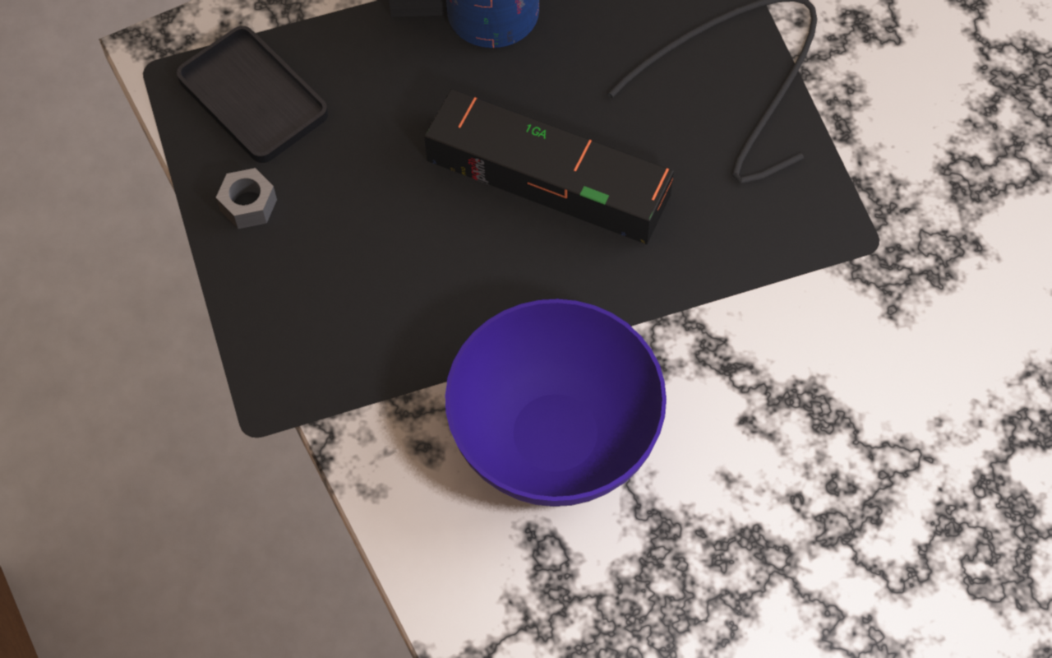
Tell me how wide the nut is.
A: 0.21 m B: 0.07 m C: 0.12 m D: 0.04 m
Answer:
D: 0.04 m
